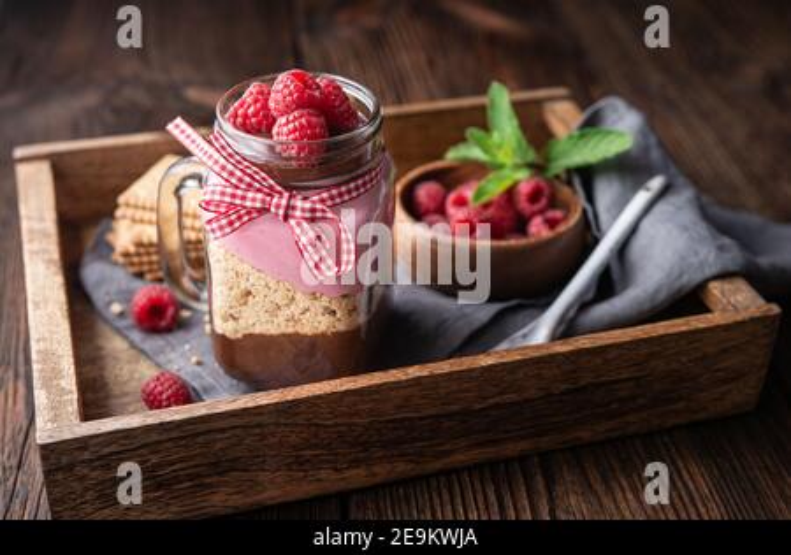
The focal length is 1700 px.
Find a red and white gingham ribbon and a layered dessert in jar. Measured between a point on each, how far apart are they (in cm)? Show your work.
Red and white gingham ribbon: at (273, 199), depth ~ 73.7 cm
Layered dessert in jar: at (269, 246), depth ~ 74.9 cm
Difference across the image ~ 2.1 cm
Depth difference = 74.9 - 73.7 = 1.2 cm
Total distance = sqrt(difference across the image**2 + depth difference**2) = sqrt(2.1**2 + 1.2**2) = 2.4 cm
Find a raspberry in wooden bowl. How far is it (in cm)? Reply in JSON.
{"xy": [512, 229], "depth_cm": 87.2}
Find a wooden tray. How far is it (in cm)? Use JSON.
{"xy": [352, 406], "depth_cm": 74.1}
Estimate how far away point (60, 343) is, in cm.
77.5
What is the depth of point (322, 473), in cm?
75.8
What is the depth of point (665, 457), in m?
0.798
